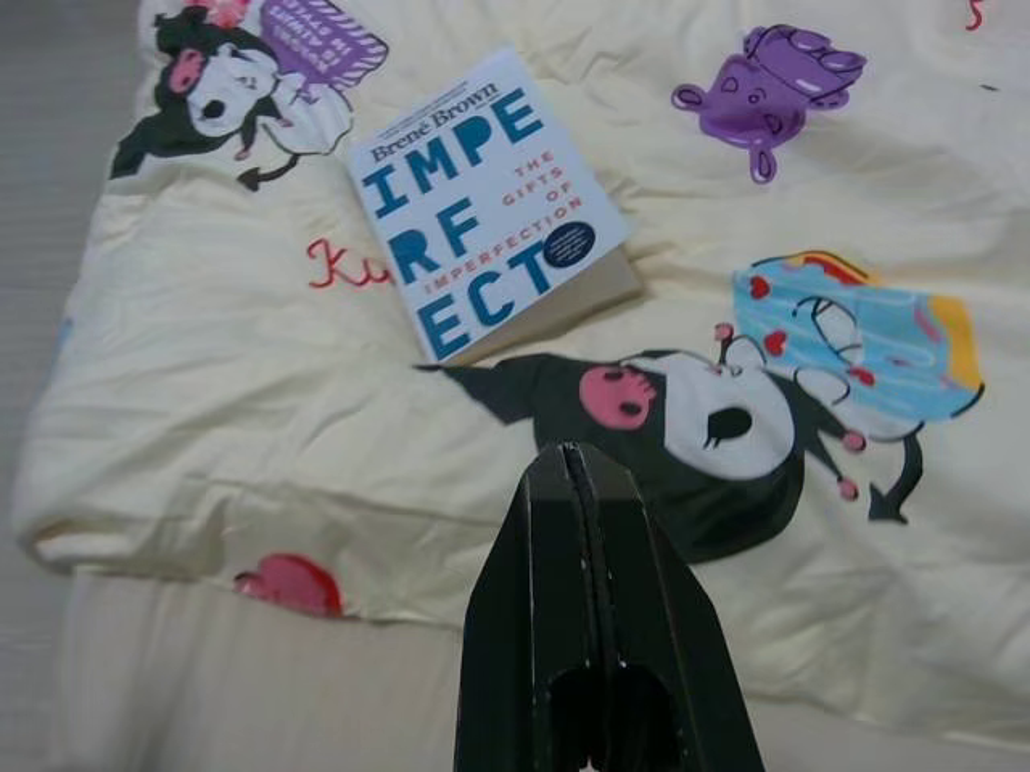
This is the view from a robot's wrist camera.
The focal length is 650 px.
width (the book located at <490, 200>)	0.14 meters
